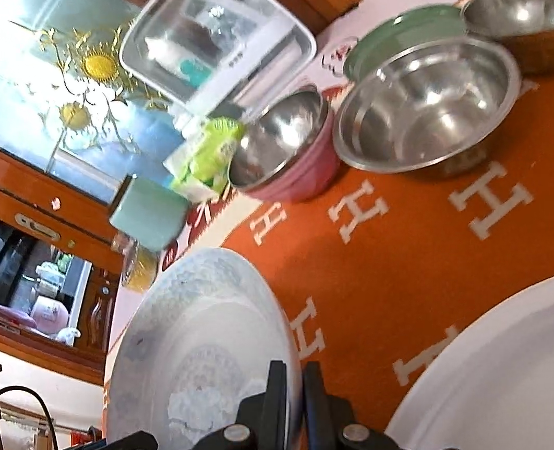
<question>Check whether the distance from the camera to the point at column 328, row 20 is below 400 millimeters.</question>
<answer>no</answer>
<question>Point to a big steel bowl, then give the depth in millimeters. Write N/A for anything that's not in the picture.</question>
<answer>column 428, row 104, 237 millimeters</answer>
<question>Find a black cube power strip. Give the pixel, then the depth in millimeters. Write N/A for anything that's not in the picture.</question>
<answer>N/A</answer>
